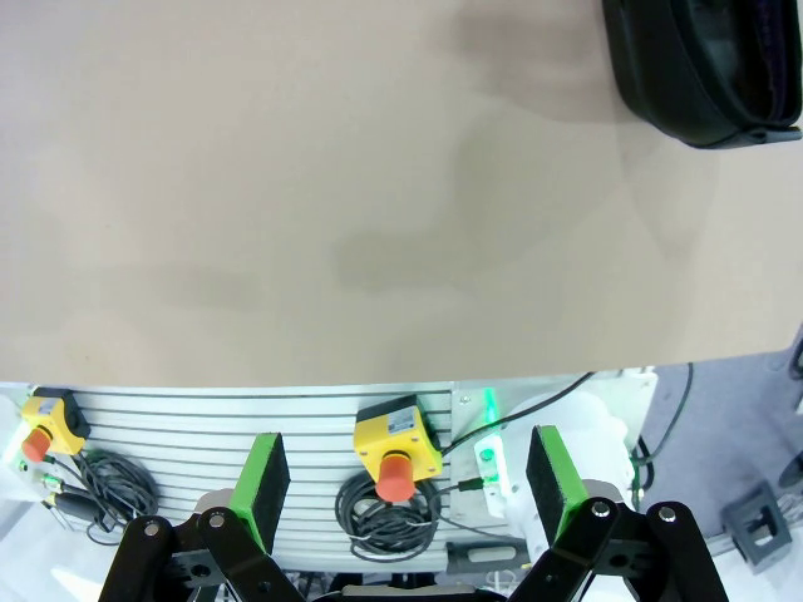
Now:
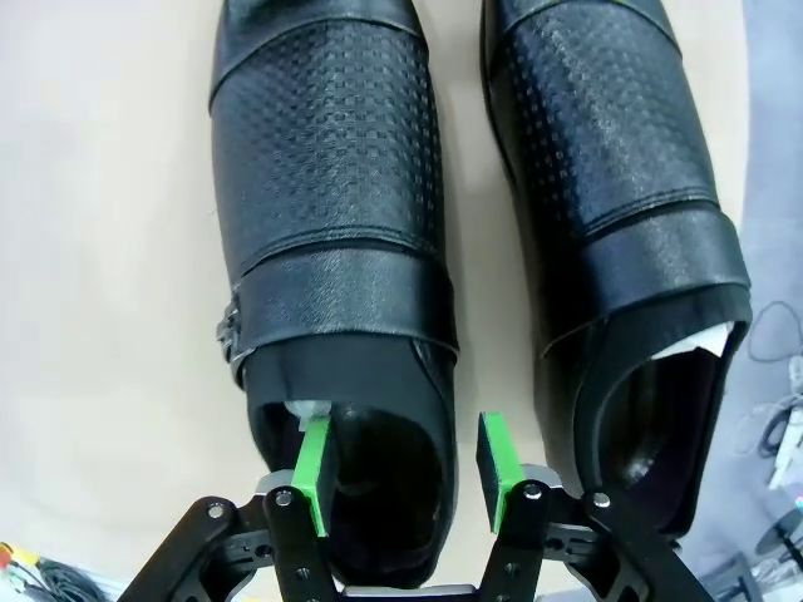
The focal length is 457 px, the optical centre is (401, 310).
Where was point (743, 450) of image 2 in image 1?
[775, 367]
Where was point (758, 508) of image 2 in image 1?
[781, 436]
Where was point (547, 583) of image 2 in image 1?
[742, 335]
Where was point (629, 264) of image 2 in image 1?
out of view
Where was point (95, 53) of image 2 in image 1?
out of view
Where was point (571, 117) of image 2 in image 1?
out of view
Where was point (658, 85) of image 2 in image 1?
out of view
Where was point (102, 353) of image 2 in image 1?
out of view
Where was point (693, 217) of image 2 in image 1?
out of view
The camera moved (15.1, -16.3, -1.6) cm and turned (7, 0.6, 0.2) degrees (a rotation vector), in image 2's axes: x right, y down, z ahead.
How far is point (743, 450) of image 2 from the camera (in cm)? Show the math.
Match in image 1: (775, 367)
Lens distortion: too large to triangulate
Estimated depth ≈ 141.8 cm
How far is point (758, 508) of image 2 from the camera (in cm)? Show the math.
Match in image 1: (781, 436)
Lens distortion: too large to triangulate
Estimated depth ≈ 160.2 cm
